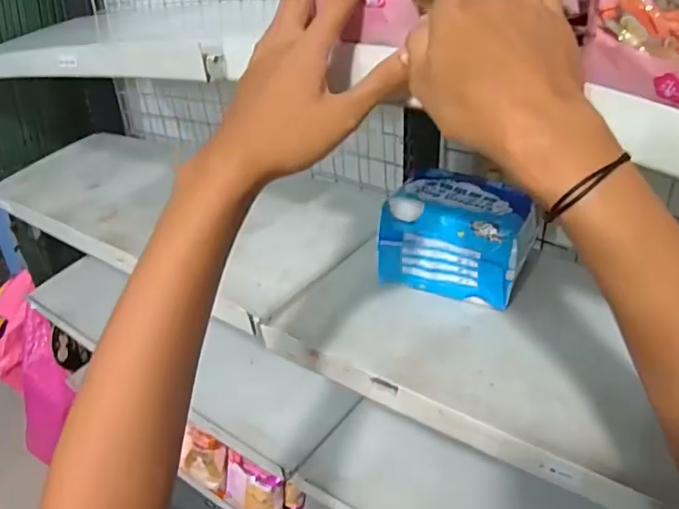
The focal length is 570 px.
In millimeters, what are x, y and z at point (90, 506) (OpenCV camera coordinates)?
(-133, 128, 254)

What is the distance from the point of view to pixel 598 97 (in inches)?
11.62

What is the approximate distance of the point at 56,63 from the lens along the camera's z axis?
1.998 feet

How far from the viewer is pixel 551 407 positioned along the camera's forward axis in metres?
0.495

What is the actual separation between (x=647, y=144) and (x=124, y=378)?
1.055 feet

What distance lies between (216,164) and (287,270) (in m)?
0.391

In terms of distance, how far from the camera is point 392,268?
2.135 ft

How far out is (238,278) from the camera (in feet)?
2.233

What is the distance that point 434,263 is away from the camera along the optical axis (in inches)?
24.68

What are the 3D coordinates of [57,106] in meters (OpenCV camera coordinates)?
(-0.683, -0.392, 1.239)

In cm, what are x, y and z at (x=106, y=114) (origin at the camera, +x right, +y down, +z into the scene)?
(-57.0, -36.7, 129.4)

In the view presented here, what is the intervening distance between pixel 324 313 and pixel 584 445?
315 mm

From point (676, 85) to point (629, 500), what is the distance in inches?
13.60

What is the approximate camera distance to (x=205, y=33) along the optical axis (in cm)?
99.5

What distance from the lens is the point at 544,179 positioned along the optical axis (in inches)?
9.42

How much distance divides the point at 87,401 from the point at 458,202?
1.503ft

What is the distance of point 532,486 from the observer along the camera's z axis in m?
0.702
